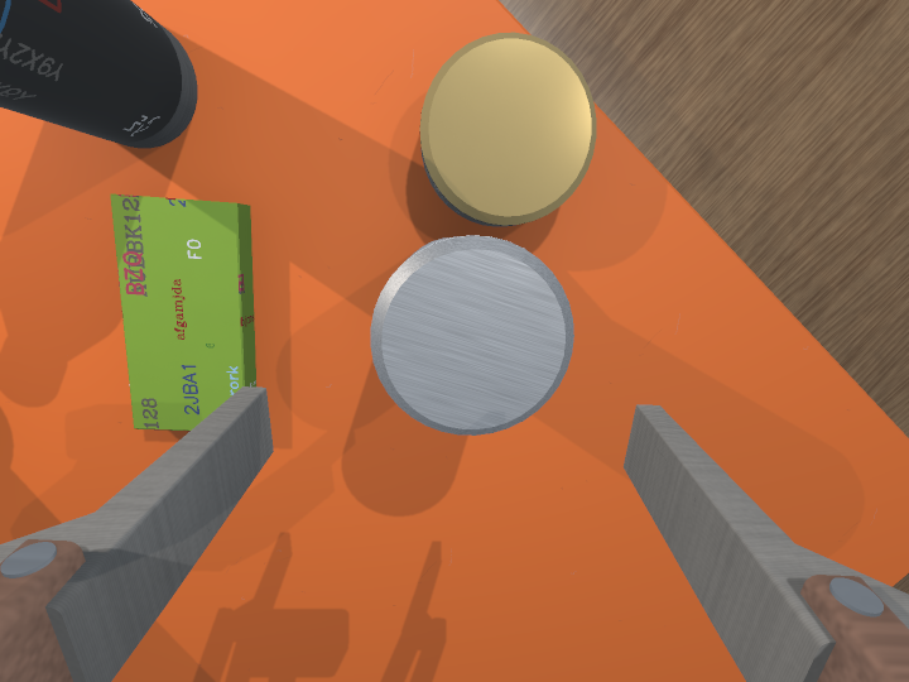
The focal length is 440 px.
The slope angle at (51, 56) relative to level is 90°.
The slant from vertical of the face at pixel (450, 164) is 90°.
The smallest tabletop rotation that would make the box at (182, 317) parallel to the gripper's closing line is 89°.
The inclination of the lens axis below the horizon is 77°.
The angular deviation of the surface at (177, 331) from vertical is 90°.
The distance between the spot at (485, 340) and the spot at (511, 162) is 11 cm.
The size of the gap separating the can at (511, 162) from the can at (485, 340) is 1 cm.
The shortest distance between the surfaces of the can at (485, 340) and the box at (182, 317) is 8 cm.
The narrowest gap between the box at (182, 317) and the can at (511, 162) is 10 cm.
